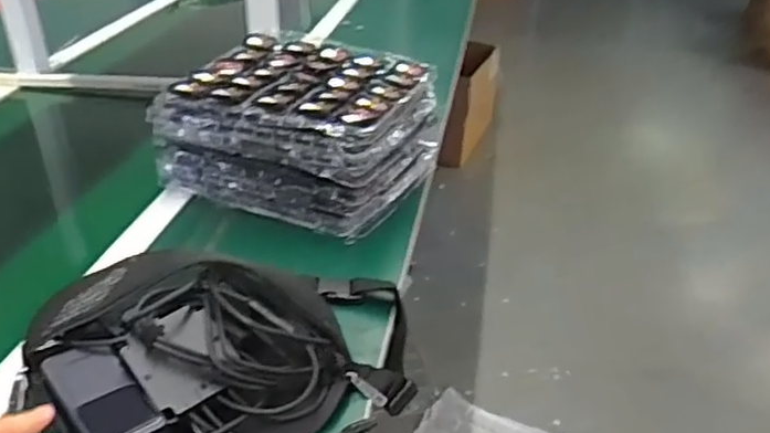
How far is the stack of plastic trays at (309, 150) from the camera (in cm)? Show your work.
Endpoints: (153, 140), (437, 140)
Real size ≈ 37.9 cm
Size in the image = 437 - 153 = 284 px
Focal length ≈ 710 px
Depth = focal length × real size / size in the image = 710 × 37.9 / 284 = 94.8 cm
